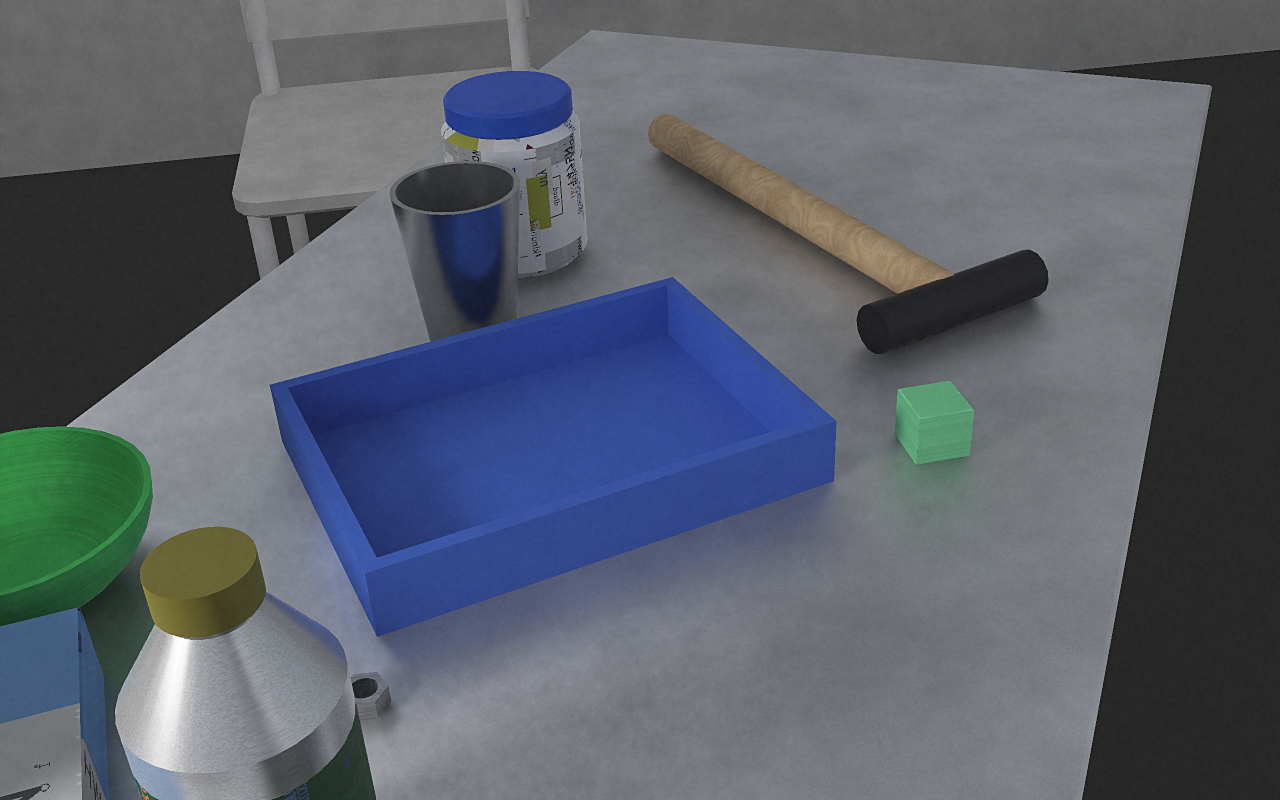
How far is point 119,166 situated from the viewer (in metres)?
3.081

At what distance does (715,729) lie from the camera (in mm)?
505

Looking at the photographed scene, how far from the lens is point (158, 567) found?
0.363 meters

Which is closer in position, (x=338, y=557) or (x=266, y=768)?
(x=266, y=768)

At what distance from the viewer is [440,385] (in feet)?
2.275

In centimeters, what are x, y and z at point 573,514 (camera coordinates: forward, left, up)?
(57.0, 2.7, -4.7)

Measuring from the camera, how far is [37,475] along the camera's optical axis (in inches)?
24.47

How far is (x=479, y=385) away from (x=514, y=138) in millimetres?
150

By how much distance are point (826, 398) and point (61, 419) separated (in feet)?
5.983

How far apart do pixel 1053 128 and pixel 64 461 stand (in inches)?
26.92

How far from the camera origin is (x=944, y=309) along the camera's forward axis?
0.721 m

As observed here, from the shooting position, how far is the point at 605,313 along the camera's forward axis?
0.717 meters

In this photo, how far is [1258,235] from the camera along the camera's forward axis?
2.565 meters

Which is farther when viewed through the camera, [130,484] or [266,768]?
[130,484]

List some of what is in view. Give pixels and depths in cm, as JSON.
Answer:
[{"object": "nut", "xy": [374, 701], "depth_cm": 51.3}, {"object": "hammer", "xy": [862, 247], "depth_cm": 78.1}]

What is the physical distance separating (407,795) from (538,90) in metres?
0.435

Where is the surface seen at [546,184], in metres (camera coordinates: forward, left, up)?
(0.780, 0.053, 0.121)

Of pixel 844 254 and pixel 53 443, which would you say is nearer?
pixel 53 443
